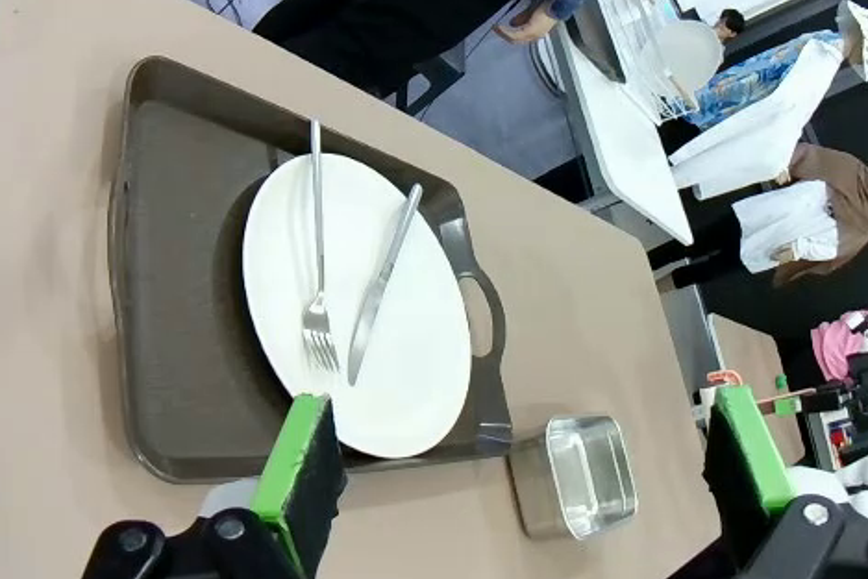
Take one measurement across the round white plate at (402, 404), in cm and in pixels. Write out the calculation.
Real span ~ 25.2 cm
Edges: (285, 163), (427, 448)
Apparent span = sqrt((427 - 285)**2 + (448 - 163)**2) = 318 px
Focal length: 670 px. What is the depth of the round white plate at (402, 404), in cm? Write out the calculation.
Distance = focal length * real span / apparent span = 670 * 25.2 / 318 = 53.1 cm
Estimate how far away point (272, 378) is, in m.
0.44
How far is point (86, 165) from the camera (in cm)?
36.5
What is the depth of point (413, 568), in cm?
47.3
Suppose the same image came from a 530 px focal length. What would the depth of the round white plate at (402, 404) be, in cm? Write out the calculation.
Distance = focal length * real span / apparent span = 530 * 25.2 / 318 = 42.0 cm
